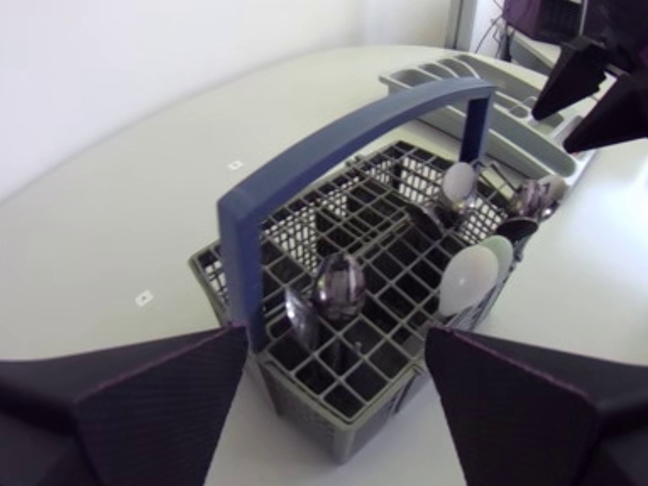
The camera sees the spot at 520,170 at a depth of 49.8 centimetres.
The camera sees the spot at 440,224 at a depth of 25.4 centimetres.
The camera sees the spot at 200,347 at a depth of 7.6 centimetres.
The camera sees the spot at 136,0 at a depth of 50.0 centimetres.
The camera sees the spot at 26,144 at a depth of 48.2 centimetres.
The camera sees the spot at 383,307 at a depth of 21.5 centimetres.
